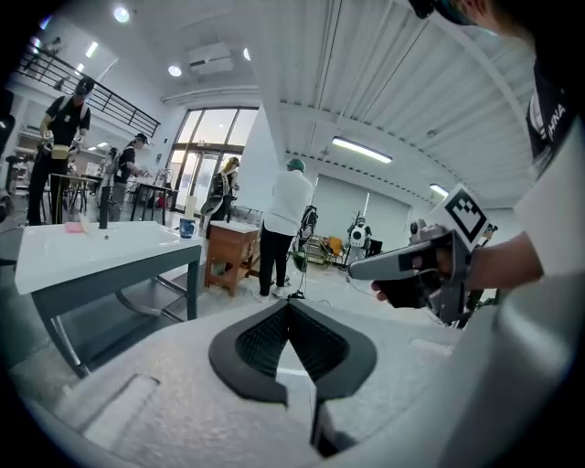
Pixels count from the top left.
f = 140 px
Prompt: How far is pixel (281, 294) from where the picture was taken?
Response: The depth is 67.3 inches.

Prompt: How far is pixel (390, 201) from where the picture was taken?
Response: The depth is 155.4 inches.

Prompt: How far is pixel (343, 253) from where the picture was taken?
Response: The depth is 153.8 inches.

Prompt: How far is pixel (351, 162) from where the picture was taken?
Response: The depth is 130.5 inches.

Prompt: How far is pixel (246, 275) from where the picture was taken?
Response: The depth is 77.0 inches.

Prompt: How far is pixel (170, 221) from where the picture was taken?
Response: The depth is 107.3 inches.

